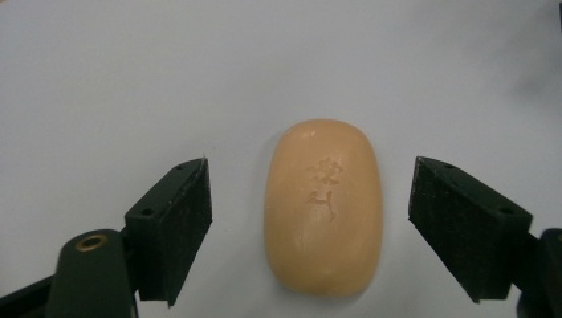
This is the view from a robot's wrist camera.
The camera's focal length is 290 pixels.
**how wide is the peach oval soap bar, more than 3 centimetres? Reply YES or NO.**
YES

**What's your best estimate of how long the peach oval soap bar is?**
The overall length of the peach oval soap bar works out to 8.7 centimetres.

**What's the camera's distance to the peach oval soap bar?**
From where the picture was taken, the peach oval soap bar is about 13.2 centimetres away.

